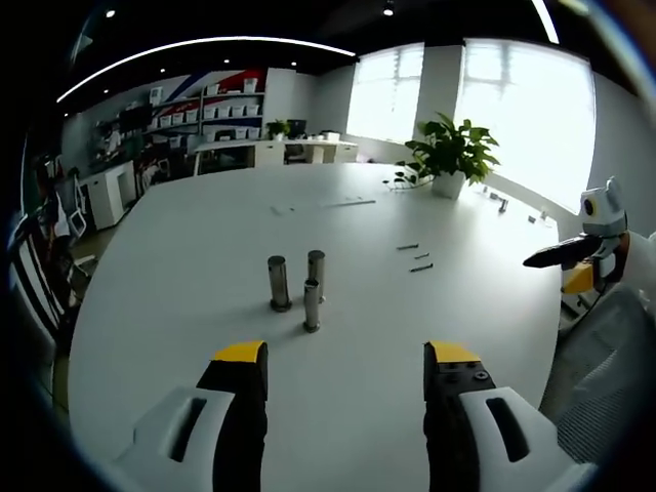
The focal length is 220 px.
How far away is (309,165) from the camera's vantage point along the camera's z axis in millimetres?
1022

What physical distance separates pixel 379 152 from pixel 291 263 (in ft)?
11.81

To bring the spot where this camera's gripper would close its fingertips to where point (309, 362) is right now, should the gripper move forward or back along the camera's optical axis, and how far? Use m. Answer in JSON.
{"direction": "forward", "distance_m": 0.074}

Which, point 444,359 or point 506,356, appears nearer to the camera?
point 444,359

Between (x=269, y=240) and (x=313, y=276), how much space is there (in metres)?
0.17

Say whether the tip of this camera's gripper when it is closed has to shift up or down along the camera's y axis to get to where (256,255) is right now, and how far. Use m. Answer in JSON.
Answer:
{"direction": "up", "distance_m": 0.051}

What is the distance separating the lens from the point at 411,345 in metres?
0.21

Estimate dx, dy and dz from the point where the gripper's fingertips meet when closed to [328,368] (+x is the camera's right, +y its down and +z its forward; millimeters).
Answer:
(-16, 54, 70)

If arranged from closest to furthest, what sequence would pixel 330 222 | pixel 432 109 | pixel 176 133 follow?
pixel 330 222 < pixel 432 109 < pixel 176 133

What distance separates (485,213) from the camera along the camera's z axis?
0.73 meters

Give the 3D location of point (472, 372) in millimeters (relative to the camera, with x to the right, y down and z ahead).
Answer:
(56, 52, 70)

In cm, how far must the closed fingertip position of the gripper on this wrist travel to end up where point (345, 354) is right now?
9.7

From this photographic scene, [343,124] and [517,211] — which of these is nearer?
[517,211]

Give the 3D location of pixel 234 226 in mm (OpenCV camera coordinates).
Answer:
(-221, -51, 406)

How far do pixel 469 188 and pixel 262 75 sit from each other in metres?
5.32

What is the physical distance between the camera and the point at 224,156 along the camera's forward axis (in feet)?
13.02

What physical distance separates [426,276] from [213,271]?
33.0 cm

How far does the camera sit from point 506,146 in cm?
167.0

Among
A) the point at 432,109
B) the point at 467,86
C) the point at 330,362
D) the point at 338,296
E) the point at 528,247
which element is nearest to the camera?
the point at 330,362

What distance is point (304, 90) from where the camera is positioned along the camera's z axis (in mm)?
4424

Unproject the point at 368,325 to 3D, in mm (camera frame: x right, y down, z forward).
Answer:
(30, 85, 238)

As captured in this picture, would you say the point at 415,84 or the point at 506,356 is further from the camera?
the point at 415,84

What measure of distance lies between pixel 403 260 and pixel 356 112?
4.28 m

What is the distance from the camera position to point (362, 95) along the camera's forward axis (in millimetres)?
3392

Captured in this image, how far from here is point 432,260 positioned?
37.4cm

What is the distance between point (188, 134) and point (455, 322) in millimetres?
5454

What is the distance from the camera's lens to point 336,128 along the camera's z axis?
421.8cm
